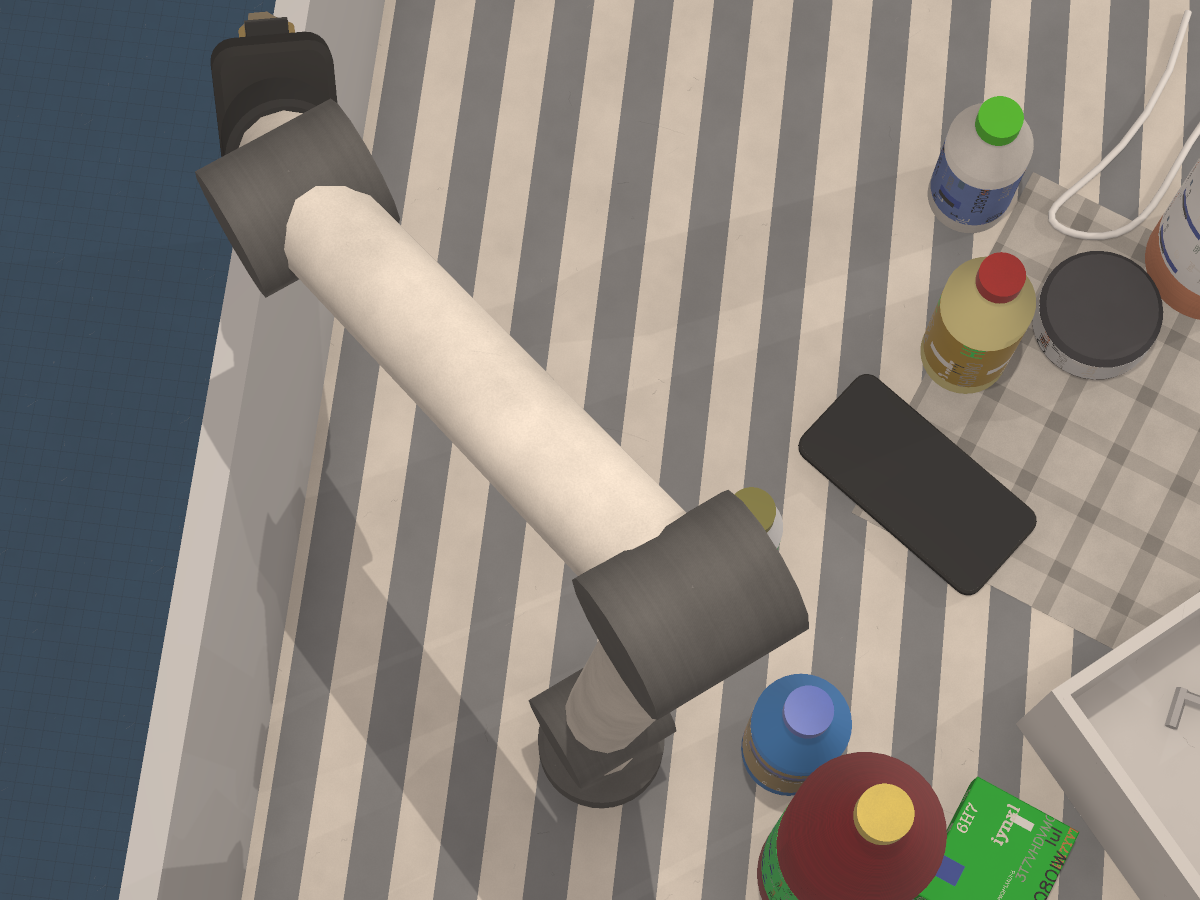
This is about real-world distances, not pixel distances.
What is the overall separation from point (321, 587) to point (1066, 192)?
59.3cm

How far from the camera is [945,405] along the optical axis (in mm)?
1568

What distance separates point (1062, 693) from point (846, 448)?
0.813 feet

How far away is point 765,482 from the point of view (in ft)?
5.090

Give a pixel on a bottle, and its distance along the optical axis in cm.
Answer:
[855,834], 119.8 cm

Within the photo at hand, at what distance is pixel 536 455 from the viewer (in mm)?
885

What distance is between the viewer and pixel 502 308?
158.6cm

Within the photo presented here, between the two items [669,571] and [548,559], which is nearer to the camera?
[669,571]

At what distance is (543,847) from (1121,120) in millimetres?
662

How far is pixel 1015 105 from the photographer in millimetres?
1489

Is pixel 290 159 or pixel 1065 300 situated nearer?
pixel 290 159

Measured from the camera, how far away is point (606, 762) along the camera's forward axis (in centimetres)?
136.2

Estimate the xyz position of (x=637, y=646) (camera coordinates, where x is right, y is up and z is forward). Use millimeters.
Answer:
(14, -72, 831)

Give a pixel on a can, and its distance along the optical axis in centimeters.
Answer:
(1097,315), 155.0 centimeters

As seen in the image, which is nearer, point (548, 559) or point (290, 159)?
point (290, 159)

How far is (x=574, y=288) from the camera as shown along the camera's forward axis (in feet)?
5.218

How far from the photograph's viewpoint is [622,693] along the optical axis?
40.36 inches

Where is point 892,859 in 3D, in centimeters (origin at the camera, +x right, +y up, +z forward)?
(15.6, -21.8, 120.7)

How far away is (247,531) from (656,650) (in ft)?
1.820
